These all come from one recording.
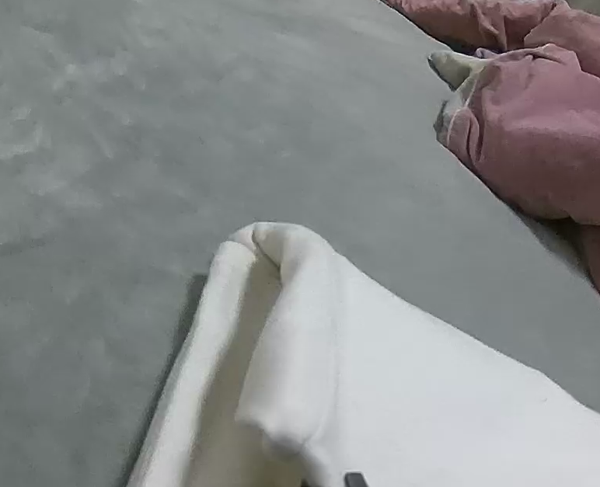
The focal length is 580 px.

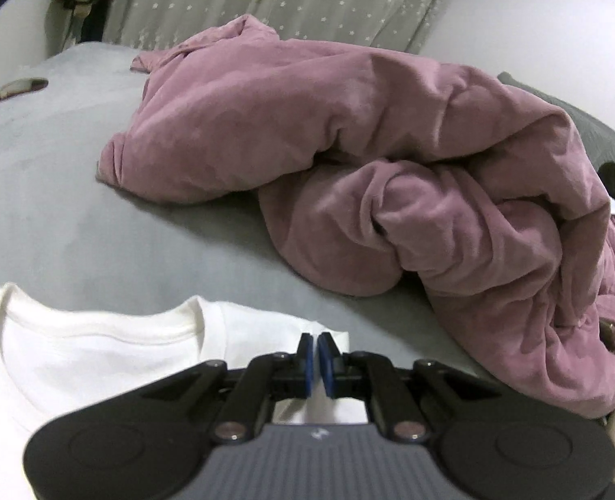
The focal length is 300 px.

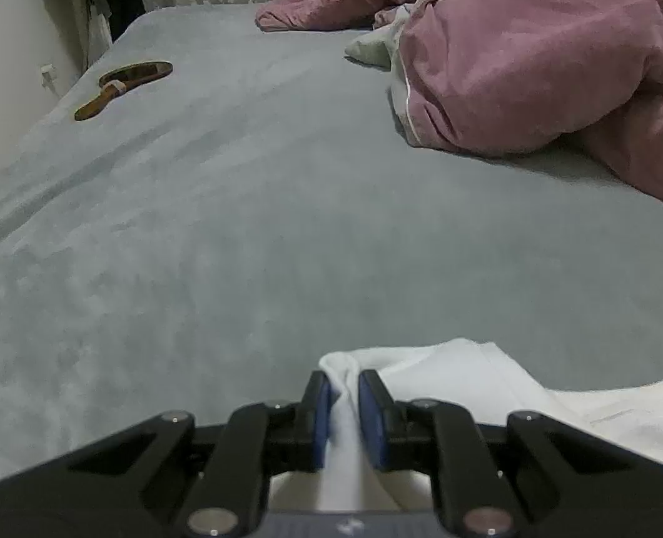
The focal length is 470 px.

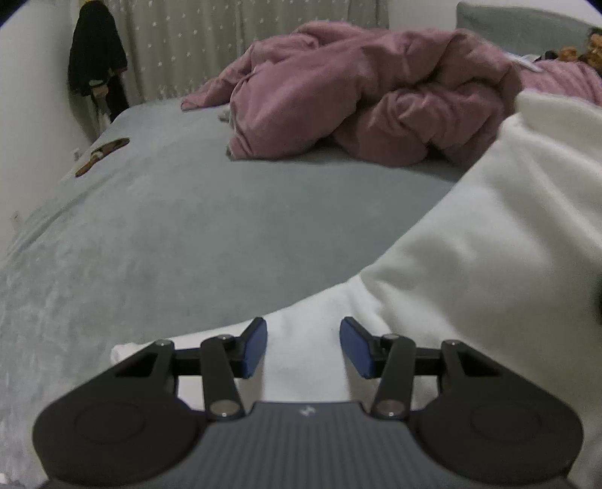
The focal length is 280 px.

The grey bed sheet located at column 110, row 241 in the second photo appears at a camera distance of 0.19 meters.
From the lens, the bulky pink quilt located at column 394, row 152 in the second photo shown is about 0.20 meters away.
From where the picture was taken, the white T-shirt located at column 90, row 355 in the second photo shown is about 0.12 meters away.
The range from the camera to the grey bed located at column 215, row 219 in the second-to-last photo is 0.33 meters.
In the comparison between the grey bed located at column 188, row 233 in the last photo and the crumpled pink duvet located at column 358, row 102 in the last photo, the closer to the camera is the grey bed.
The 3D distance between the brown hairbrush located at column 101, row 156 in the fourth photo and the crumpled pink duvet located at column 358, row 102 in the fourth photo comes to 0.66 meters.
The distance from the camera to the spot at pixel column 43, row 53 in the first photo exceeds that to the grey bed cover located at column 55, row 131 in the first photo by 0.04 meters.
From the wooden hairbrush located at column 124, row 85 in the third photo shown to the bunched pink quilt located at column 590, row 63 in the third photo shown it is 0.64 meters.
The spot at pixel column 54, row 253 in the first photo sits 0.21 meters from the camera.
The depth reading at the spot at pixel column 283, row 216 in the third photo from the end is 0.24 meters.
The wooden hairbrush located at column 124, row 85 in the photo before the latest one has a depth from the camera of 0.64 meters.
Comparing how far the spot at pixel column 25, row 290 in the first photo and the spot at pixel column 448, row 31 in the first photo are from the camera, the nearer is the spot at pixel column 25, row 290 in the first photo.
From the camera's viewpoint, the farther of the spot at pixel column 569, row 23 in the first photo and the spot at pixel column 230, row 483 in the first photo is the spot at pixel column 569, row 23 in the first photo.
